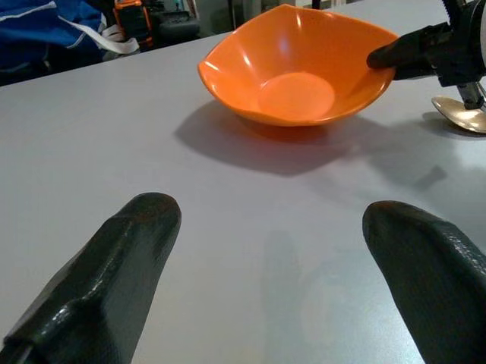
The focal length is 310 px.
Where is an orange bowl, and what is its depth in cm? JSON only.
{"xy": [297, 68], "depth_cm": 37.4}
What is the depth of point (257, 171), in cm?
27.8
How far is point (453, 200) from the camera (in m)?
0.227
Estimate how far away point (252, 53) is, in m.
0.364
